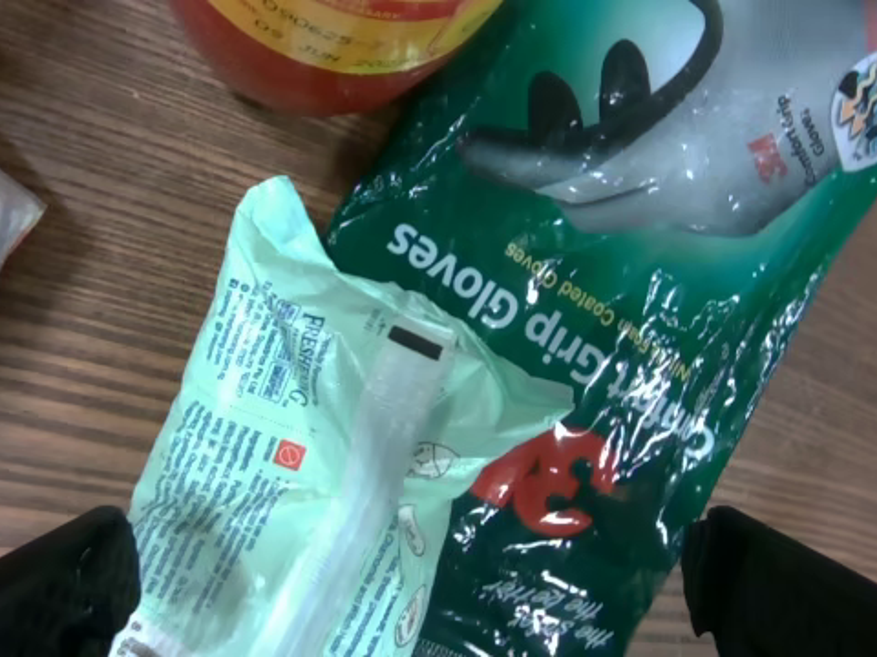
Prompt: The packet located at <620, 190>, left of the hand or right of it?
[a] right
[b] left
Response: [a] right

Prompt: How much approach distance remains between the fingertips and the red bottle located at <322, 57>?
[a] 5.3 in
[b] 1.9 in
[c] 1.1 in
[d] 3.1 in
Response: [c] 1.1 in

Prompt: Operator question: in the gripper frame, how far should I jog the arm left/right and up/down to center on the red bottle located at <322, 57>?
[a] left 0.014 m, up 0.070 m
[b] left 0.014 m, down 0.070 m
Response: [a] left 0.014 m, up 0.070 m

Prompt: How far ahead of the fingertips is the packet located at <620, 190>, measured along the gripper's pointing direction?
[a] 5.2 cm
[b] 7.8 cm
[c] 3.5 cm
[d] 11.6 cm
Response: [b] 7.8 cm

